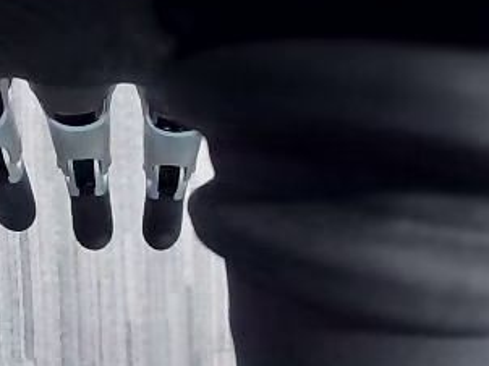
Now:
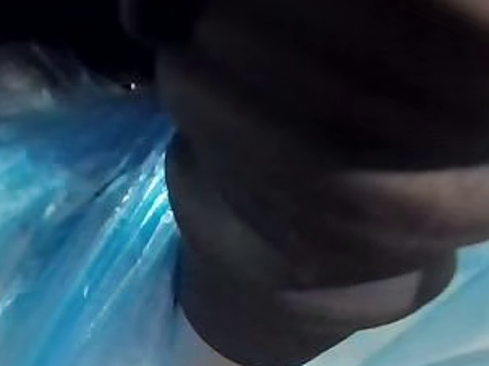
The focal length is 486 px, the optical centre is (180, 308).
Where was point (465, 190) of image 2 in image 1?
moved
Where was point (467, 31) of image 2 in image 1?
on the gripper
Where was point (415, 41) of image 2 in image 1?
on the gripper
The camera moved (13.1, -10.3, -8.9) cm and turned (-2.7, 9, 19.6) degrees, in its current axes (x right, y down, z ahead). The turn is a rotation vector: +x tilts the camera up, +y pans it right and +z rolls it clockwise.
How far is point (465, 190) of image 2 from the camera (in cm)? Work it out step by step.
In image 1: it moved, so can't triangulate
Depth by eye: about 5.2 cm
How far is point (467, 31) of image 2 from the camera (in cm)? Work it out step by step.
In image 1: it moves with the camera, so can't triangulate
Depth by eye: about 4.1 cm
